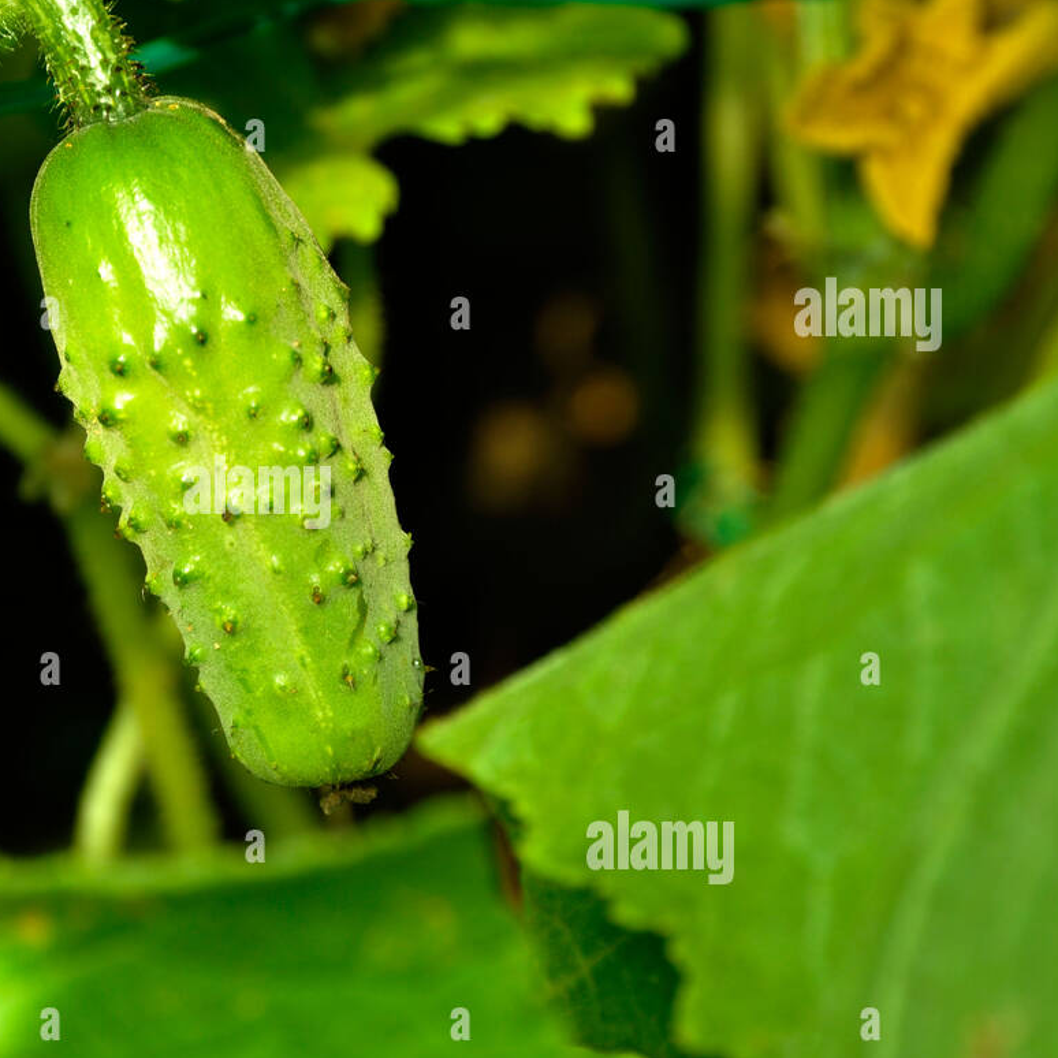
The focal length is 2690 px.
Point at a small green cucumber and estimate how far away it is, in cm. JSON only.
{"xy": [222, 402], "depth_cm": 32.7}
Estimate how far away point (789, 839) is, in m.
0.299
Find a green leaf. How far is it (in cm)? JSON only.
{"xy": [498, 75], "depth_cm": 41.6}
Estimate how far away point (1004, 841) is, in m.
0.288
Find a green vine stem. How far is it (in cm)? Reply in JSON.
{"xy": [69, 502], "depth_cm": 41.3}
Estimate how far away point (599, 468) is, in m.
0.527
